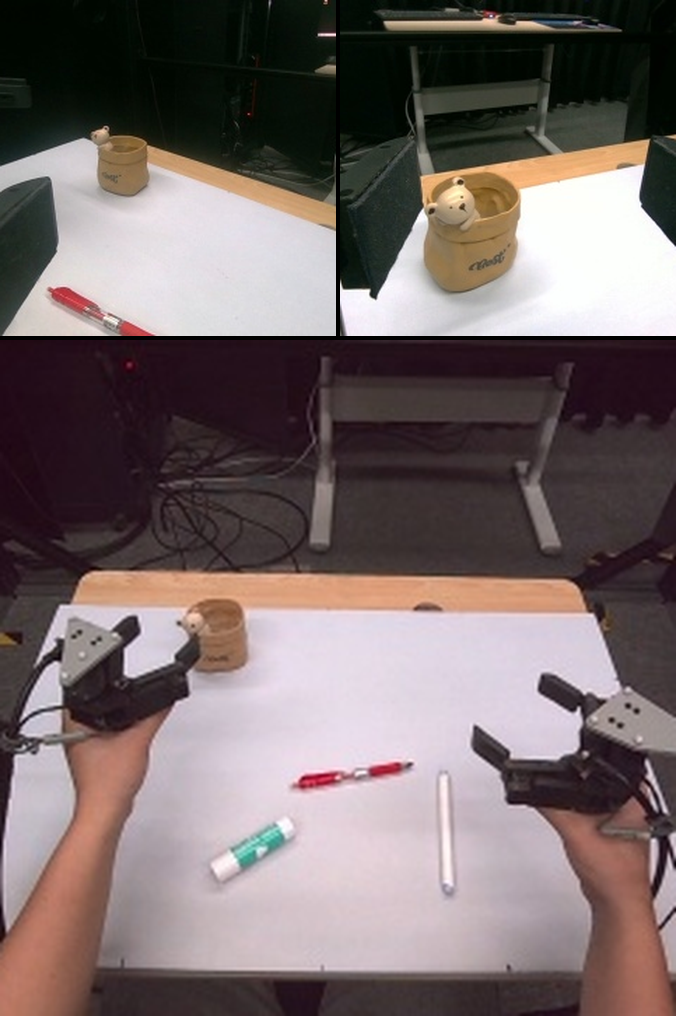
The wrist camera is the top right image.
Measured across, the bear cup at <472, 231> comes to 72mm.
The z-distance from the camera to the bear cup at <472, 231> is 227mm.
